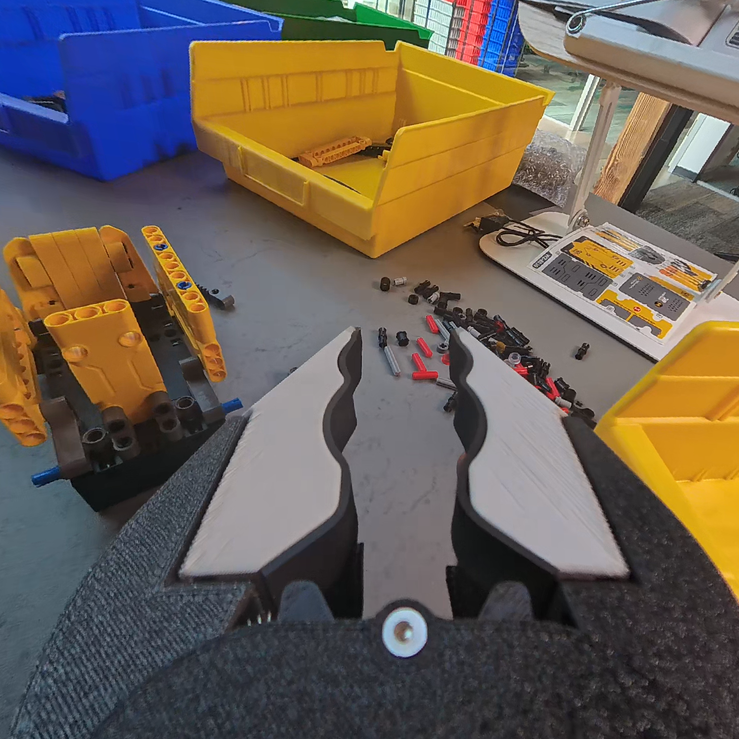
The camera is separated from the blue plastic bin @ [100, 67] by 32.4 cm.
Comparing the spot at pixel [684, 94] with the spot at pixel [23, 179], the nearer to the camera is the spot at pixel [684, 94].
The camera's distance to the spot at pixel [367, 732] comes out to 4.3 cm.
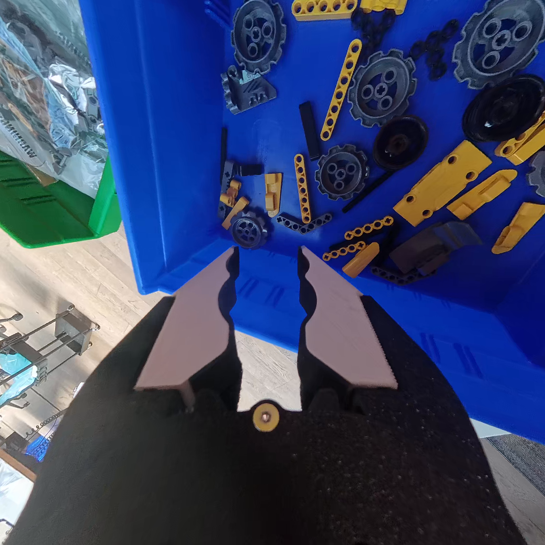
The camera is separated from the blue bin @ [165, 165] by 15.7 cm.
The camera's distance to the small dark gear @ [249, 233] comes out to 22.1 cm.
